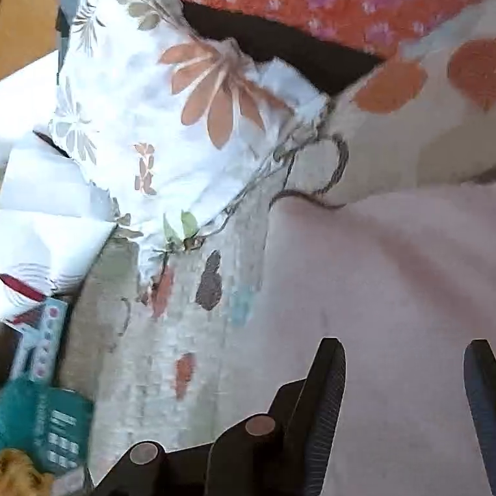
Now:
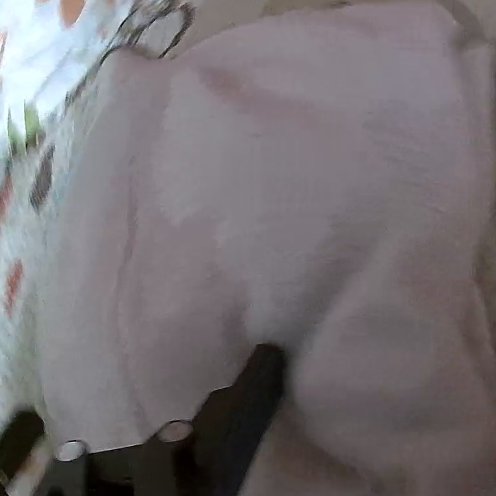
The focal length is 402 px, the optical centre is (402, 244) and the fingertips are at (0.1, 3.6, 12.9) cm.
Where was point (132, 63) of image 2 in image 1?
[305, 210]
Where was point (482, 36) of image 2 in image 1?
out of view
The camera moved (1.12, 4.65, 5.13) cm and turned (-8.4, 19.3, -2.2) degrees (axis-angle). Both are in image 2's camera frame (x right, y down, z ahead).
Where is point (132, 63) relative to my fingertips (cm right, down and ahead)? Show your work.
Match in image 1: (305, 210)
Lens distortion: too large to triangulate
Depth: about 16.5 cm
Right of the camera: about -14.6 cm
Down from the camera: about -9.8 cm
Offset = (right, down, depth) - fingertips = (-14.6, -9.8, 16.5) - (0.1, 3.6, 12.9) = (-14.7, -13.4, 3.6) cm
Between the fingers? no
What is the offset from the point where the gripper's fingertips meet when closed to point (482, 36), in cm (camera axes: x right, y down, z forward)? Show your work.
Match in image 1: out of view, so can't triangulate
Depth: about 16.3 cm
Right of the camera: about 3.7 cm
Down from the camera: about -9.5 cm
Offset = (right, down, depth) - fingertips = (3.7, -9.5, 16.3) - (0.1, 3.6, 12.9) = (3.6, -13.1, 3.4) cm
Between the fingers? no
